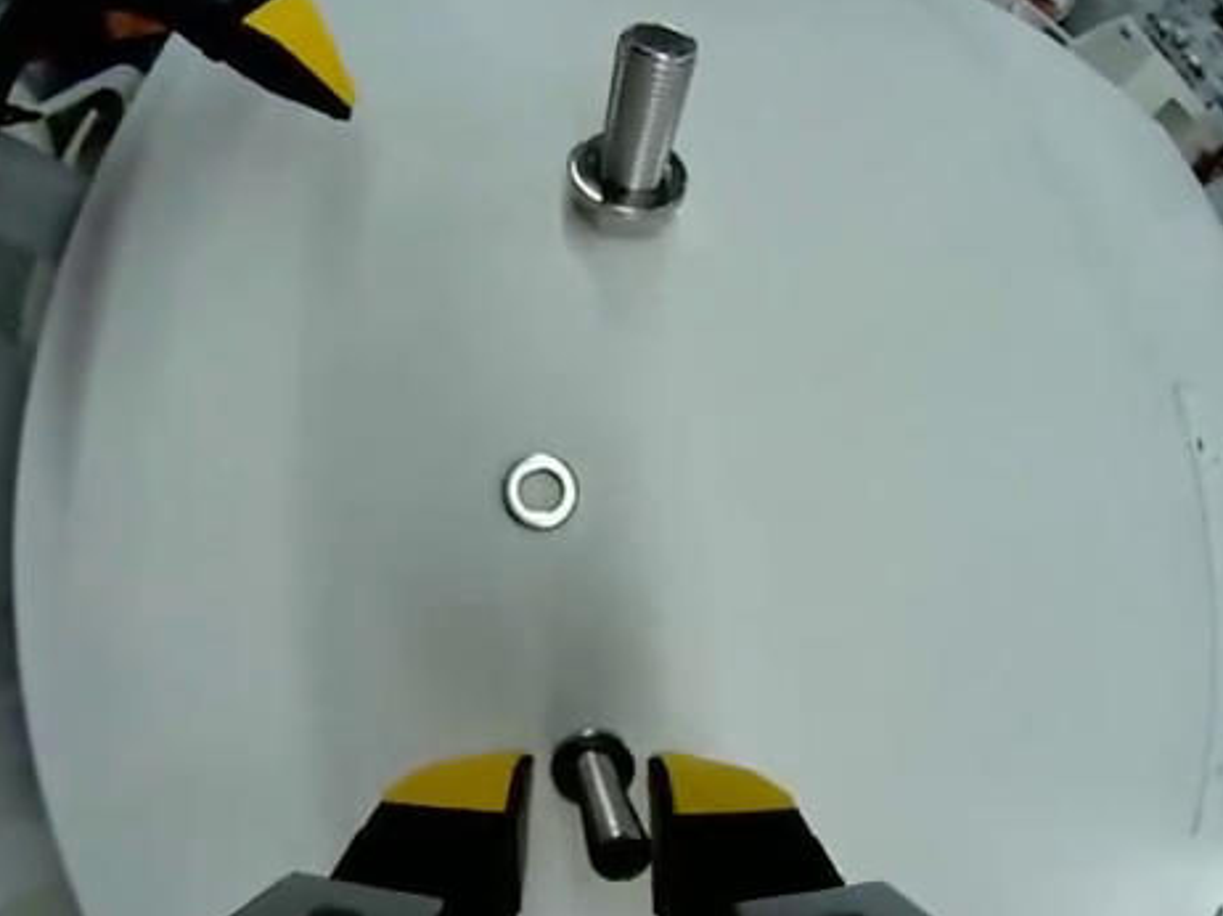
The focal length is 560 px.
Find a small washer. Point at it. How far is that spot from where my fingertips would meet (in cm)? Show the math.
Where the fingertips would meet: at (580, 769), depth ≈ 12.5 cm
Small washer: at (541, 520), depth ≈ 14.1 cm
Forward = object depth - fingertip depth = 14.1 - 12.5 = 1.6 cm
Right of the fingertips ≈ -1.0 cm
Down from the fingertips ≈ -6.0 cm
Straight-line distance = sqrt(forward^2 + right^2 + down^2) = sqrt(1.6^2 + (-1.0)^2 + (-6.0)^2) = 6.3 cm
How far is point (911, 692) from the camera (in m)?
0.139
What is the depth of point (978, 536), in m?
0.148
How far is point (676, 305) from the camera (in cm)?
15.5
